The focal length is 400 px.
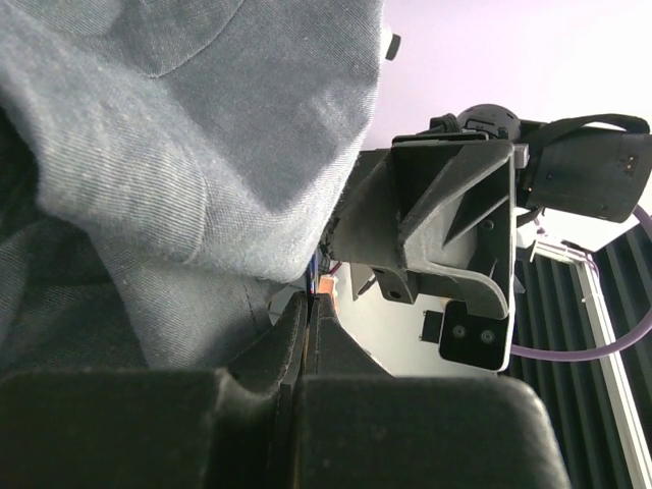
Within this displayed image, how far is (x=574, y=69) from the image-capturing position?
0.74 meters

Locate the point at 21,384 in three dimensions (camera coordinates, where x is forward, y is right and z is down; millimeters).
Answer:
(33, -26, 11)

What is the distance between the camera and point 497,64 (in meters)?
0.75

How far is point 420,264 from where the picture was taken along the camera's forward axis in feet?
0.48

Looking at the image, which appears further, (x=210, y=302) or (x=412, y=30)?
(x=412, y=30)

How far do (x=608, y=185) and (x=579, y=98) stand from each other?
2.286 feet

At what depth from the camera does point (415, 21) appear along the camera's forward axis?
0.71 m

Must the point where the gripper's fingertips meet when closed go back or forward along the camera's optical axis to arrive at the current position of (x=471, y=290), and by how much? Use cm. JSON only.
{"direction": "forward", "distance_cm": 5.8}

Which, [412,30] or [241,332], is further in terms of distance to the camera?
[412,30]

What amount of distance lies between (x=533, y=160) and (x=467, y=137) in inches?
3.30

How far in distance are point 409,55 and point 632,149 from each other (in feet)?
2.02

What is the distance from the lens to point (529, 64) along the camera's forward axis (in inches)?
29.50

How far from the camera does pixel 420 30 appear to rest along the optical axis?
28.44 inches

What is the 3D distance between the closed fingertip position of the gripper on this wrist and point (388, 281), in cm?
10.2

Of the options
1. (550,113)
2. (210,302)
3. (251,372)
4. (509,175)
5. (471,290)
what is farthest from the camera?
(550,113)

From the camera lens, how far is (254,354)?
0.09m

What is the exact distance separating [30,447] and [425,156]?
193mm

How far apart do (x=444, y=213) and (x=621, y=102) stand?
86.5cm

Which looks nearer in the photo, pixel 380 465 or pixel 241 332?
pixel 380 465

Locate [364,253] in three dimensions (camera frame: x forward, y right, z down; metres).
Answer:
(0.177, 0.016, 0.002)

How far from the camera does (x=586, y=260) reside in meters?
1.11

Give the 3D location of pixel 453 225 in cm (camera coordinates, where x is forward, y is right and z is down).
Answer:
(17.1, 5.4, -1.0)

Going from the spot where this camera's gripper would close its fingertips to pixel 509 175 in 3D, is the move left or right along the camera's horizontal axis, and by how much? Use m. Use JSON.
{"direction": "right", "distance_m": 0.087}

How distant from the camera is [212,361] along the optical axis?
0.352 feet

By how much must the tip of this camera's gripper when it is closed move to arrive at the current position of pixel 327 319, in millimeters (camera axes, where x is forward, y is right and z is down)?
(-38, 6, 1)

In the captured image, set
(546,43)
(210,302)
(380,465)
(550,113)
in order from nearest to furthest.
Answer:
(380,465), (210,302), (546,43), (550,113)

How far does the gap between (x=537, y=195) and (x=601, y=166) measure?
1.48 inches
